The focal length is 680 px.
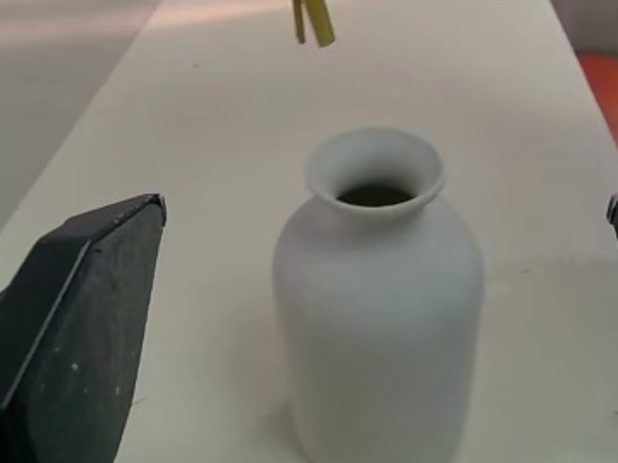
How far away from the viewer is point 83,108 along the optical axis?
549mm

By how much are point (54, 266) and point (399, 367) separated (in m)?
0.178

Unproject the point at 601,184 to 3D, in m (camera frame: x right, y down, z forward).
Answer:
(0.182, -0.029, 0.414)

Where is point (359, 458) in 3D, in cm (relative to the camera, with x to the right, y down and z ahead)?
(2.0, 8.6, 26.5)

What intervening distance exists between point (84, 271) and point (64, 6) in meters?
0.766

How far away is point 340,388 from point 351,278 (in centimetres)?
4.5

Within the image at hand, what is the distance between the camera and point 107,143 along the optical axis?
0.505 meters

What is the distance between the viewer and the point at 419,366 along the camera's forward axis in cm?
24.0

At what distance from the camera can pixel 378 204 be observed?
23.9 centimetres

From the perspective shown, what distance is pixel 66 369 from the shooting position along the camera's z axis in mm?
69

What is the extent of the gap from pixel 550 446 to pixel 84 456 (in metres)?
0.256

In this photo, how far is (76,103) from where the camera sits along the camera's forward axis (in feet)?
1.833

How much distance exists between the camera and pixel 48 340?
6.5 cm

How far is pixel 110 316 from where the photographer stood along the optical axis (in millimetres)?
81

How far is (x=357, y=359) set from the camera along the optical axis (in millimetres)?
229

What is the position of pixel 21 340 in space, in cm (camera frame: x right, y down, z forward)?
(-2.7, 1.0, 6.5)

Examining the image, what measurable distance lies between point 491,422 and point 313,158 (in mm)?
147

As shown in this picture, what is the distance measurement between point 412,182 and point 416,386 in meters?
0.074
